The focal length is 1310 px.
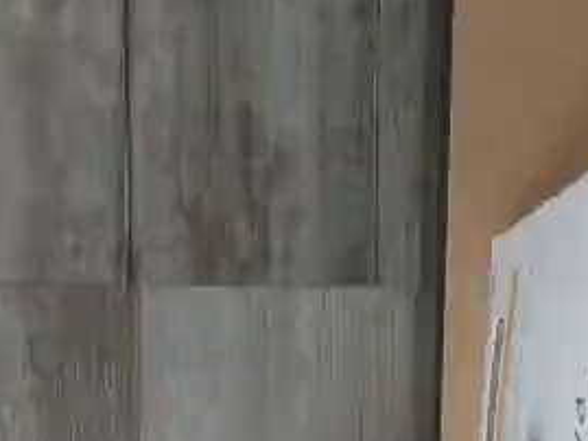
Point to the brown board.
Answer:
(545, 68)

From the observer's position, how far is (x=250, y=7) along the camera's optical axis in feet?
1.536

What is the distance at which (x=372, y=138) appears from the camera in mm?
462

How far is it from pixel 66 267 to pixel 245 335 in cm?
6.7

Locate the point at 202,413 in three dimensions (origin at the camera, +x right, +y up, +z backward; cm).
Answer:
(-3.2, -6.7, -45.0)

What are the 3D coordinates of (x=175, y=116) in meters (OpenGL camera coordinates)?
(-0.041, 0.036, -0.463)

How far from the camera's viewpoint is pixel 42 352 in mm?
453

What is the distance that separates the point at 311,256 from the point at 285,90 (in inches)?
2.31

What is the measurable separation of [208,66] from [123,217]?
60mm

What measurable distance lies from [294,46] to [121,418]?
0.142 meters

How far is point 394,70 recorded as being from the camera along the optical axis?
0.465 m

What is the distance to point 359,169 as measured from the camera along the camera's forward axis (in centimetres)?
46.0

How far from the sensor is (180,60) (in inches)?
18.33

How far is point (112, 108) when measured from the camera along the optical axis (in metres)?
0.464

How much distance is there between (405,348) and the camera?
45.2 centimetres
